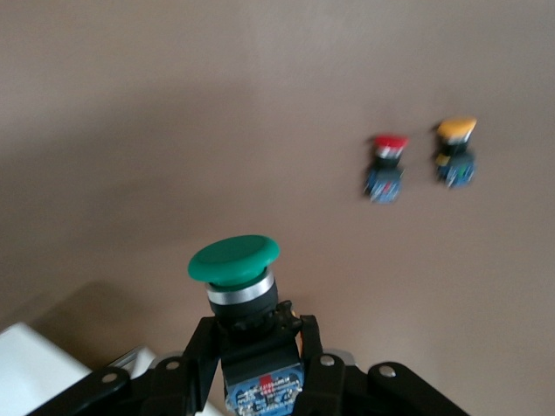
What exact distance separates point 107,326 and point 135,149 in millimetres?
260

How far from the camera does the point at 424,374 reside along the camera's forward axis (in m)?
0.580

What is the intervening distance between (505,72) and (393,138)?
0.508ft

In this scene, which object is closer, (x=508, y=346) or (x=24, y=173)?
(x=24, y=173)

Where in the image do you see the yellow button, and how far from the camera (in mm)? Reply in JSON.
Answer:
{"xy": [456, 152], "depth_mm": 406}

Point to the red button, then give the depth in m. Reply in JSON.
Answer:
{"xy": [385, 165], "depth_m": 0.402}

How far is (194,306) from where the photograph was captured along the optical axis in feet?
1.552

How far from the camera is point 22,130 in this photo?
36.4cm

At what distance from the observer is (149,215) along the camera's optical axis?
41.6 centimetres

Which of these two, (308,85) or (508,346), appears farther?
(508,346)

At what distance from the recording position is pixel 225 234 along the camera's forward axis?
1.434 feet

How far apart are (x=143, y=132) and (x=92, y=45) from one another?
0.316 feet

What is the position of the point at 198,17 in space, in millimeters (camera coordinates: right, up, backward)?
(-80, 193, -342)

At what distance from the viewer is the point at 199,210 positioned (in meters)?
0.420

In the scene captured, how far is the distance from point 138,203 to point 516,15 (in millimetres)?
482

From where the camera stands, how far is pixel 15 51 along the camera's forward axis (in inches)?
13.24

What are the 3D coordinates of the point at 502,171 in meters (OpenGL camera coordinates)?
(0.300, 0.048, -0.446)

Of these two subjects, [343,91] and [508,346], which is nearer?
[343,91]

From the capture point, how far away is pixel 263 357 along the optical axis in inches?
5.50
